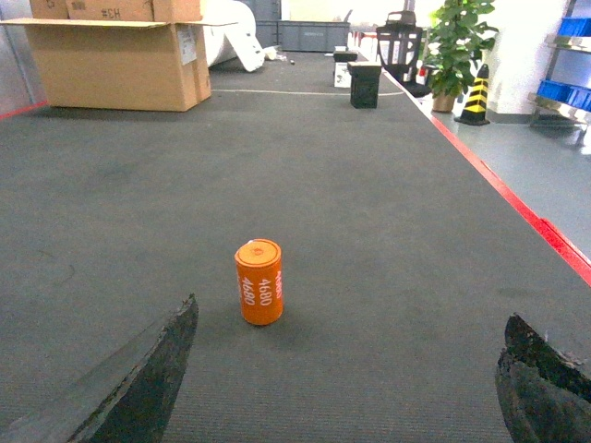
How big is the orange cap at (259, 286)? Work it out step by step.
Real size ≈ 9.0 cm
Opposite edges: (258, 238), (260, 325)
Size in the image = √((260 - 258)² + (325 - 238)²) = 87 px
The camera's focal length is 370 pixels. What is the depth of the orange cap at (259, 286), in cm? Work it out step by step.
Distance from the camera = focal length × real size / size in the image = 370 × 9.0 / 87 = 38.3 cm
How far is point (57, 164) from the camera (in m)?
0.77
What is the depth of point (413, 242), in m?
0.53
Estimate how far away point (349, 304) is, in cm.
41.8
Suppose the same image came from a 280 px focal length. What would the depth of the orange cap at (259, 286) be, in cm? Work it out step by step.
Distance from the camera = focal length × real size / size in the image = 280 × 9.0 / 87 = 29.0 cm
